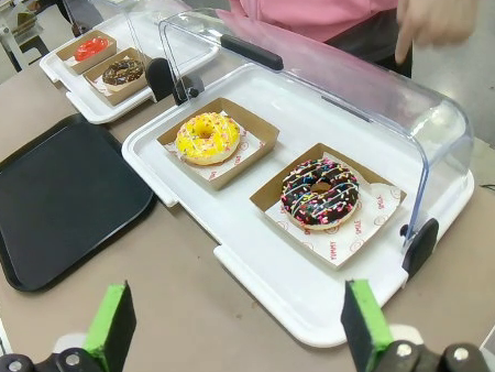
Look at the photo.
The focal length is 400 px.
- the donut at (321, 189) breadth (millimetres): 90
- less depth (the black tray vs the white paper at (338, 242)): white paper
